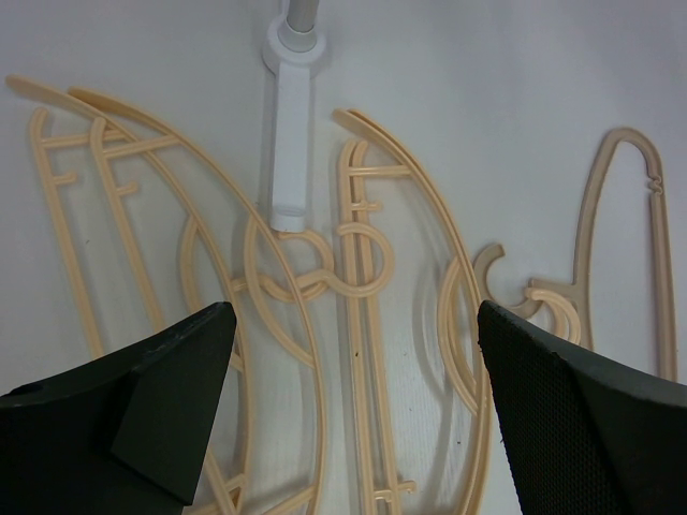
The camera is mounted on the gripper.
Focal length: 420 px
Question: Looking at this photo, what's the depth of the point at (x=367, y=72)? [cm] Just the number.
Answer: 42

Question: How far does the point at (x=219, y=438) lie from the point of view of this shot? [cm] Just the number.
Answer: 32

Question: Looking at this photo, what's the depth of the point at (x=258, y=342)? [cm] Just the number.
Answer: 34

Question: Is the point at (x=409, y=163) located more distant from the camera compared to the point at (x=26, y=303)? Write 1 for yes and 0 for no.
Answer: 1

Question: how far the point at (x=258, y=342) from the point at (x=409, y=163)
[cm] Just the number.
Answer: 21

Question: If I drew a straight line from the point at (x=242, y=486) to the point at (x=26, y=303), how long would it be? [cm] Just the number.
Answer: 21

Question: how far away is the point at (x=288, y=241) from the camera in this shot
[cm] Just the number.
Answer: 36

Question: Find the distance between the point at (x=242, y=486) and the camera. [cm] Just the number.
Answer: 30

